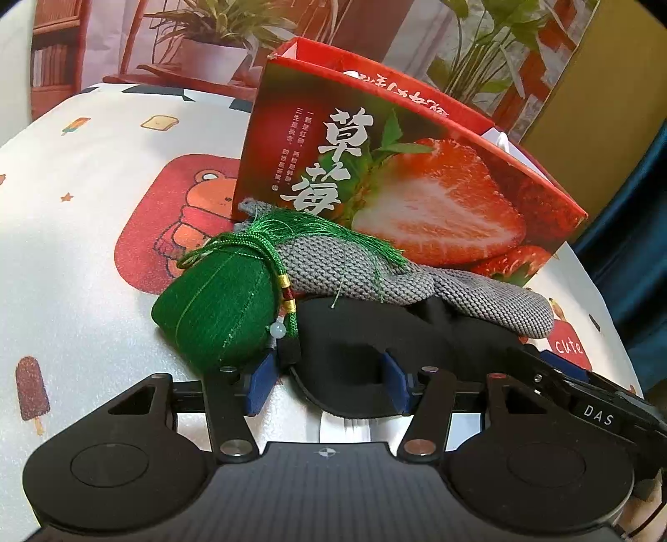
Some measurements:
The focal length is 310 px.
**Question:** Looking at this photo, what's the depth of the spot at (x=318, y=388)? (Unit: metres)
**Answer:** It's roughly 0.149m from the lens.

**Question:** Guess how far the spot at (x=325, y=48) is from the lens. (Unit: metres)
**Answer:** Its depth is about 0.298m.

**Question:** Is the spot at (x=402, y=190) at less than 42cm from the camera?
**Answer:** yep

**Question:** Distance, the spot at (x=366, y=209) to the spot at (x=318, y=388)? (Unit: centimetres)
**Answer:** Somewhere around 13.2cm.

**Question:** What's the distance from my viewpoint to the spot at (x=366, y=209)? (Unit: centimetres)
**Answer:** About 22.0cm.

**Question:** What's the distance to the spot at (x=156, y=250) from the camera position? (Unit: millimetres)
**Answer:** Looks like 187mm.

